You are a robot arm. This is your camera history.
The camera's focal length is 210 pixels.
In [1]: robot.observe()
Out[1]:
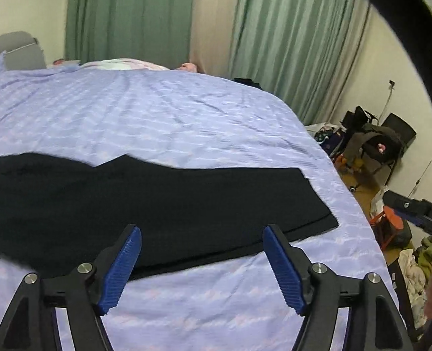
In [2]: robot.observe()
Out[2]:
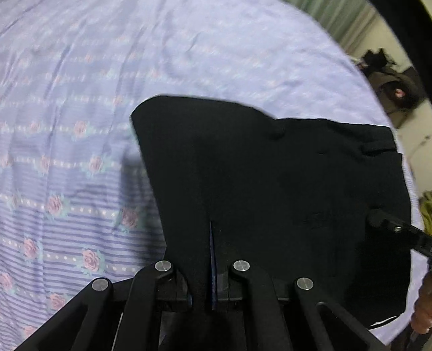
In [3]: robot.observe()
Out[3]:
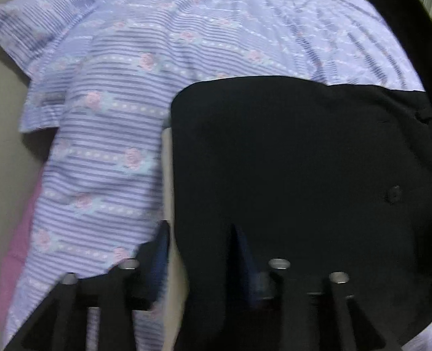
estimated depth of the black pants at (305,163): 15.3 centimetres.
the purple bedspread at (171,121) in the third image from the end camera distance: 64.2 centimetres.
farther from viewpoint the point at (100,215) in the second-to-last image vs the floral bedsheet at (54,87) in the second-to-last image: The floral bedsheet at (54,87) in the second-to-last image.
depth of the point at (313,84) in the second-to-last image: 45.5 centimetres.
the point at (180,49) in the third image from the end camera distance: 175.2 centimetres.
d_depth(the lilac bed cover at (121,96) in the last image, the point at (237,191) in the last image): 3.8 centimetres.
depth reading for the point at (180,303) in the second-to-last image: 6.9 centimetres.
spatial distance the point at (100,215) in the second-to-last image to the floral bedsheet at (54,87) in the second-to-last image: 23.7 centimetres.
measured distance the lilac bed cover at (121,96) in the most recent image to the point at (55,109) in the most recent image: 13.8 centimetres.
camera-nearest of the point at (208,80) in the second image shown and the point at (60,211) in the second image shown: The point at (60,211) in the second image shown.
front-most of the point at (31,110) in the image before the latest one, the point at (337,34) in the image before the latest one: The point at (31,110) in the image before the latest one.
